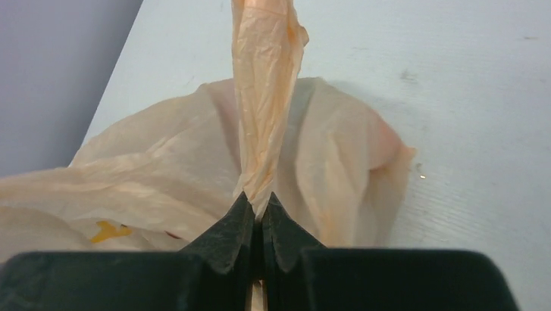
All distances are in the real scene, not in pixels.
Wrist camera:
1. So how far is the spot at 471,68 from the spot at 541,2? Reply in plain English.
Somewhere around 7.9 cm.
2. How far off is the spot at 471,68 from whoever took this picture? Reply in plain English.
31.2 cm, roughly.
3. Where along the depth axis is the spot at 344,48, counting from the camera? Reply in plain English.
I'd say 37.7 cm.
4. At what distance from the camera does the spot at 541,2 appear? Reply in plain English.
The spot at 541,2 sits about 30.0 cm away.
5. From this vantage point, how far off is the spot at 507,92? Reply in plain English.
29.4 cm, roughly.
